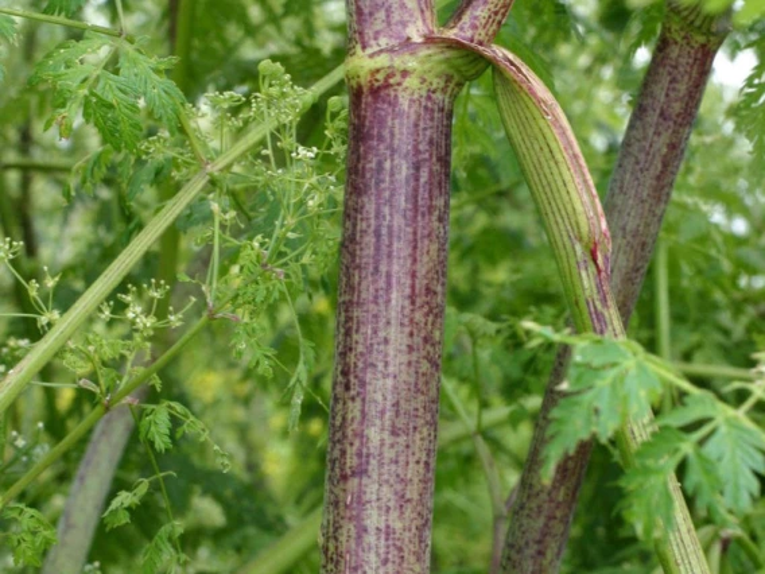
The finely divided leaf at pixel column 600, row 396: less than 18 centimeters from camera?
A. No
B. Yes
A
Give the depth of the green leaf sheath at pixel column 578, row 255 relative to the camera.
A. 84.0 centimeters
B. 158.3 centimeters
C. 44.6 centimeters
C
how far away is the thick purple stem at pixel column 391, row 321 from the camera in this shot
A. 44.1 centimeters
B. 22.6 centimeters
A
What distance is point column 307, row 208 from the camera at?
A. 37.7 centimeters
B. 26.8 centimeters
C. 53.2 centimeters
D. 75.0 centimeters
C
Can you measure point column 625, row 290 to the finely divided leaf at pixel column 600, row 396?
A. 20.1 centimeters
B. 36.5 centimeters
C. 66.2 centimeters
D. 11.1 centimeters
A
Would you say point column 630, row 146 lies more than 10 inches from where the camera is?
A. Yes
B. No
A
